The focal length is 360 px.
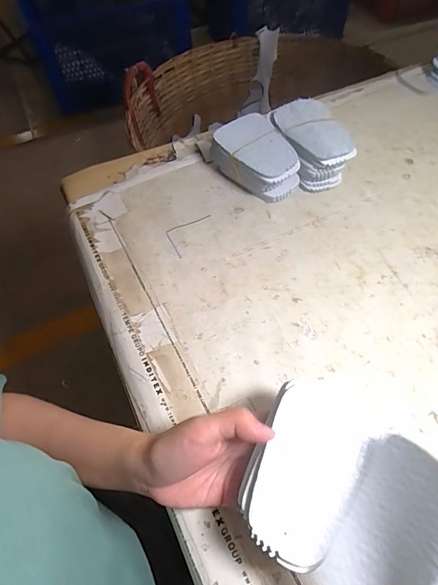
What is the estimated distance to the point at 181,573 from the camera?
384 mm

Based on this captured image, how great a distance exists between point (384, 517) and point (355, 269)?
24.7 cm

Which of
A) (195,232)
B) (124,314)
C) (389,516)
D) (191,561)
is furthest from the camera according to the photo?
(195,232)

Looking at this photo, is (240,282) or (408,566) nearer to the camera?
(408,566)

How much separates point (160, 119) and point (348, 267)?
3.464 feet

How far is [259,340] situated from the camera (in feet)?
1.157

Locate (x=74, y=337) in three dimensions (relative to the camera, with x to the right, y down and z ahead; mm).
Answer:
(-510, 158, 1283)

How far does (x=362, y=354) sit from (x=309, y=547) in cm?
17.4

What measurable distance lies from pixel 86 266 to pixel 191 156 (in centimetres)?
20.8

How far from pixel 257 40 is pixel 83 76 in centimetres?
106.6

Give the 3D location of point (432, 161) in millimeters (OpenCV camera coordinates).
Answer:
(281, -173, 478)

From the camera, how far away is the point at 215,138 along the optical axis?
432 millimetres

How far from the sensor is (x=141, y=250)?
1.354 feet

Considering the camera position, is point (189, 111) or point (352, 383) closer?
point (352, 383)

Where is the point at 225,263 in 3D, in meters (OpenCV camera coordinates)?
(0.007, -0.032, 0.401)

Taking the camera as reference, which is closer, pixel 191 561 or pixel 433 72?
pixel 191 561

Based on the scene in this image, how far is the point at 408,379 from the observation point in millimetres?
326

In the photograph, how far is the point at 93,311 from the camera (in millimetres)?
1297

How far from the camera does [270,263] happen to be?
0.398 m

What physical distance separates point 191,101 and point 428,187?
104.0cm

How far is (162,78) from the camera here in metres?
1.153

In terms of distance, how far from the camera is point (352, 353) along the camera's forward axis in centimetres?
34.2

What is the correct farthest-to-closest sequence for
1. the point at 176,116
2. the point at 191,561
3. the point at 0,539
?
the point at 176,116
the point at 191,561
the point at 0,539
